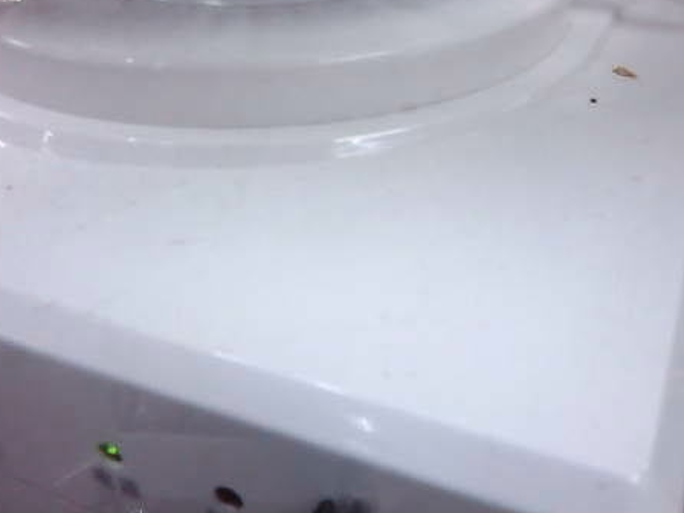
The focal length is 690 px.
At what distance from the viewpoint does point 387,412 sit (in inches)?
3.92

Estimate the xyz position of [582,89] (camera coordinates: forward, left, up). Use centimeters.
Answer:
(18.2, -6.5, 4.5)

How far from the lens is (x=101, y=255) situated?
133 mm

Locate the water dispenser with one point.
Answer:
(408, 263)

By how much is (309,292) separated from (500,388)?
0.037 metres

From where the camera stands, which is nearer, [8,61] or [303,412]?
[303,412]

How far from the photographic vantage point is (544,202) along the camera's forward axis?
5.44 inches

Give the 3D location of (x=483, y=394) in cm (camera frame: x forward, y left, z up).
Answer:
(9.9, -2.0, -2.0)

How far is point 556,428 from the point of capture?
0.094 m

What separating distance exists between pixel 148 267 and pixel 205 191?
0.084 feet

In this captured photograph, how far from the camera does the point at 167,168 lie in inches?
6.17

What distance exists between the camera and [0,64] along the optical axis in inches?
7.10

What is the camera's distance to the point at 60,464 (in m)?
0.138

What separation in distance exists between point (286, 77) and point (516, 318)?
0.081 meters

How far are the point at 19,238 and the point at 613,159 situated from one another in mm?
124

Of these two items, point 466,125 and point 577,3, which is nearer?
point 466,125

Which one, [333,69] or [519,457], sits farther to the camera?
[333,69]

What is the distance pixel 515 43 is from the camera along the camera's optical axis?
18.0 cm
